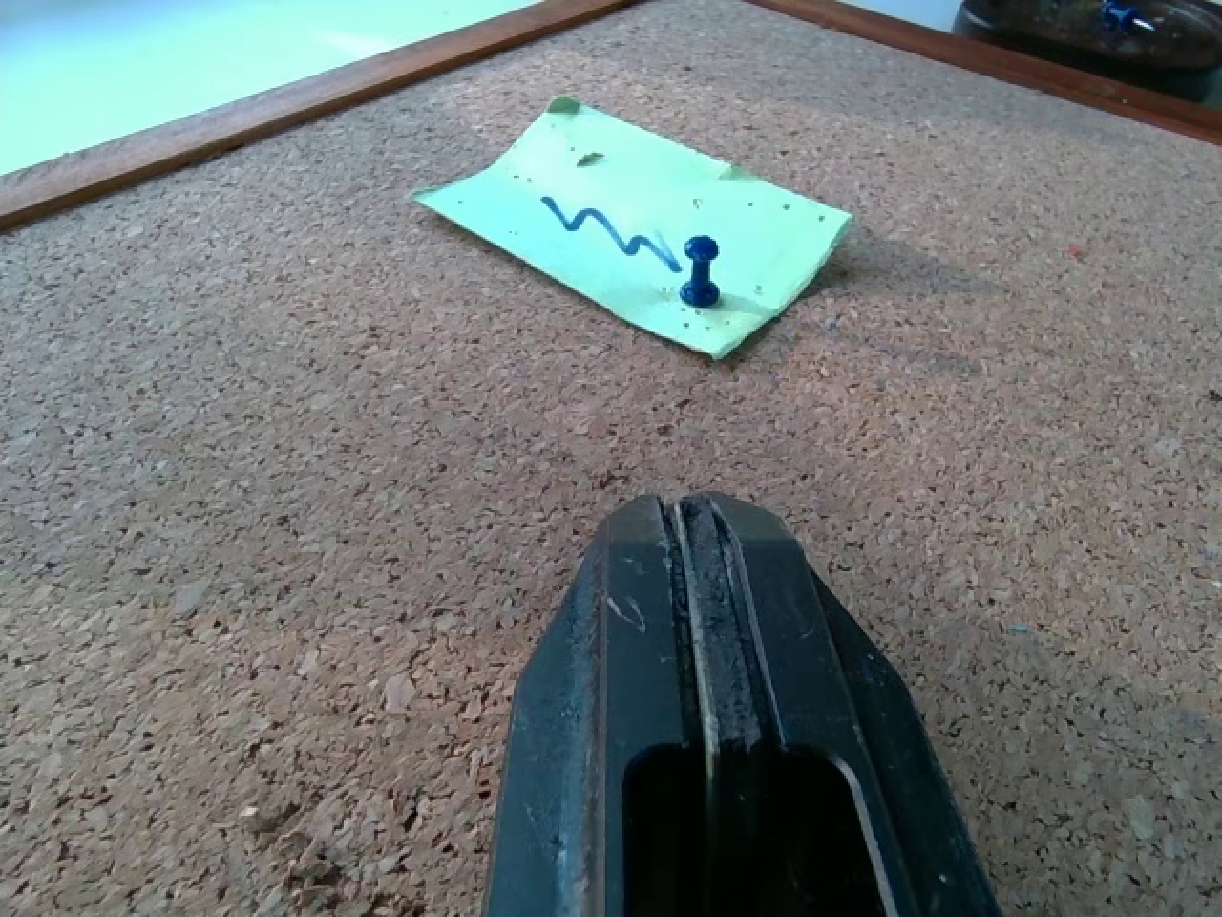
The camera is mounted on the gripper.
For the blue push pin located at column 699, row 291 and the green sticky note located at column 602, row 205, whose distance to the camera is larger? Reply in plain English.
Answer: Of the two, the blue push pin located at column 699, row 291 and the green sticky note located at column 602, row 205, the farther is the green sticky note.
